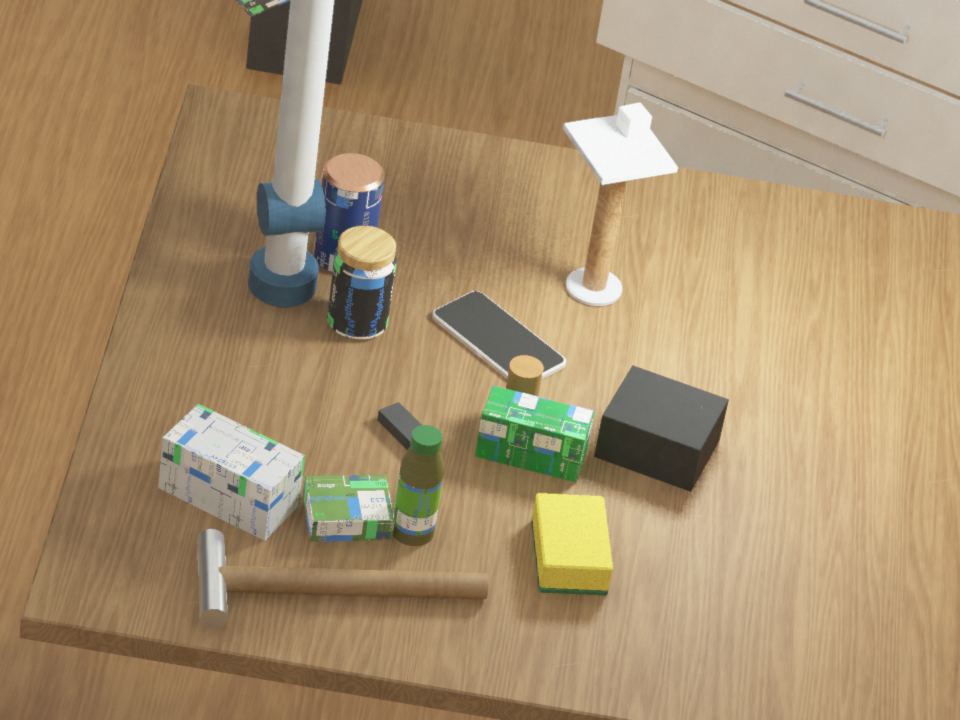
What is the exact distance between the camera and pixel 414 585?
334.8cm

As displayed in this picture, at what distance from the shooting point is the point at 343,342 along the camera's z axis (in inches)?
143.49

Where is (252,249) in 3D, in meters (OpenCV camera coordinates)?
(-0.247, -0.120, 3.745)

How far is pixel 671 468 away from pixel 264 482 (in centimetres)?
43.7

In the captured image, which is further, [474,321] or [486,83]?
[486,83]

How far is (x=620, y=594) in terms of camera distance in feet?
11.167

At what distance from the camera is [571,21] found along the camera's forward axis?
582.5 cm

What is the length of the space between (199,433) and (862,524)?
686 millimetres

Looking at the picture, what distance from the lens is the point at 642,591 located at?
3.411m

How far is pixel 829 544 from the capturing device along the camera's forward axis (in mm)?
3497

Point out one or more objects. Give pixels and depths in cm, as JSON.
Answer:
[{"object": "can", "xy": [347, 201], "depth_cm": 366.0}, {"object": "cube", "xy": [633, 120], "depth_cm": 363.2}]

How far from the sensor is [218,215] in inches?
148.92

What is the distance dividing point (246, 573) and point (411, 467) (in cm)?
19.1

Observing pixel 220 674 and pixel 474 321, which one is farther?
pixel 220 674

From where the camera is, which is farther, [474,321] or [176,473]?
[474,321]

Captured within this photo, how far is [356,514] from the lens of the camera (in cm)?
340.4

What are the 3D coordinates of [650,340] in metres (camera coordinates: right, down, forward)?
(0.184, -0.021, 3.710)

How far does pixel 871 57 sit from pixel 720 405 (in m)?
1.268
